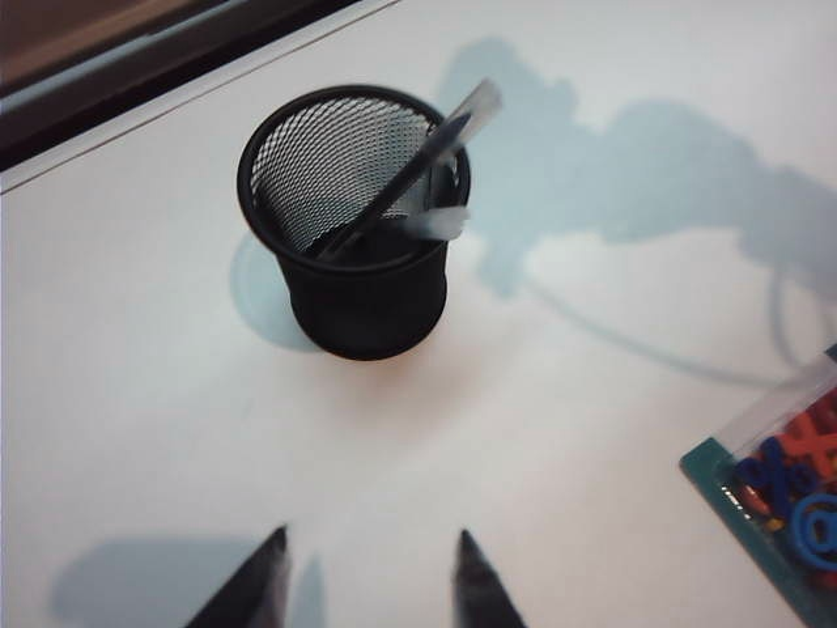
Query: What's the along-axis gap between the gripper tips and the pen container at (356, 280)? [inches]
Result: 5.4 inches
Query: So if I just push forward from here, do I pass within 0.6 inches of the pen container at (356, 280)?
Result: No
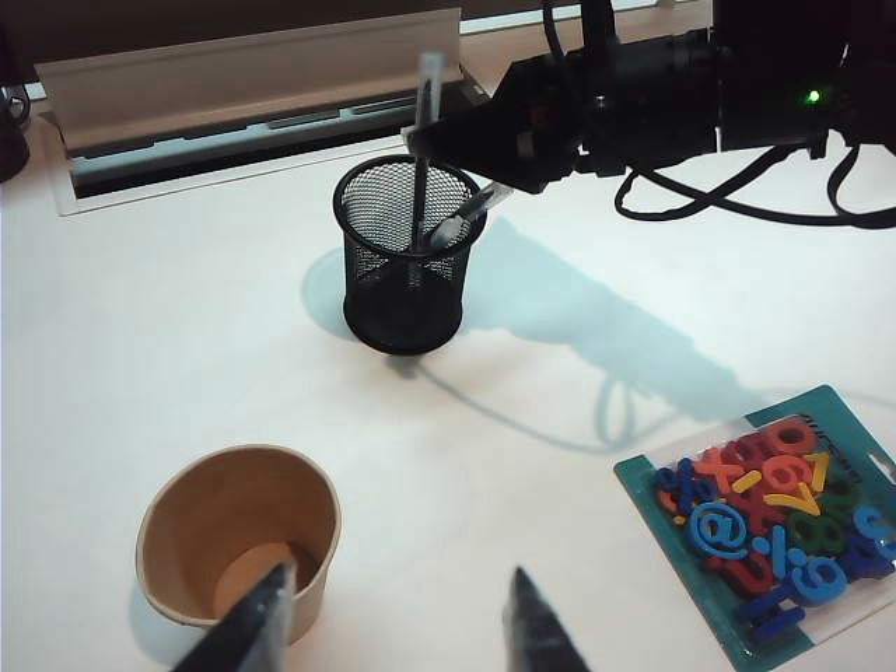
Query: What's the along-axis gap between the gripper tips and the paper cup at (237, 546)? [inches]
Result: 6.5 inches
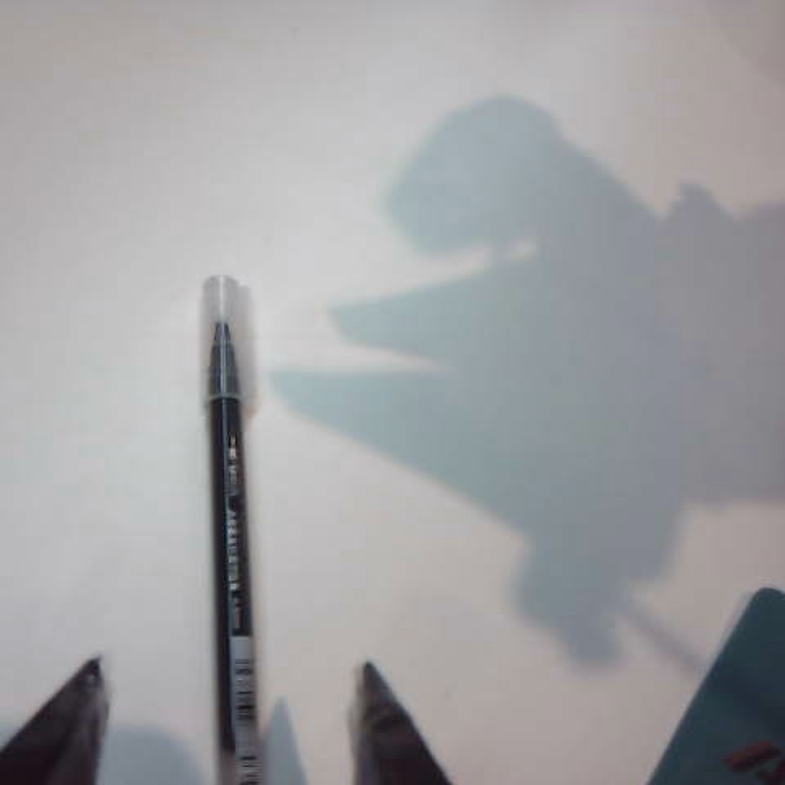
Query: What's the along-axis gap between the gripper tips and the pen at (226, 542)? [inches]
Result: 2.3 inches
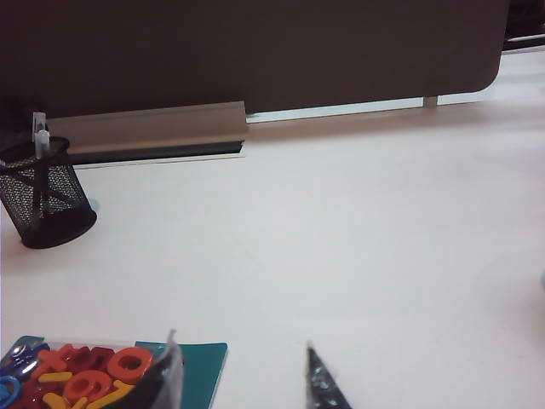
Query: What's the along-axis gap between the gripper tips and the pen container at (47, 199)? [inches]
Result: 11.5 inches
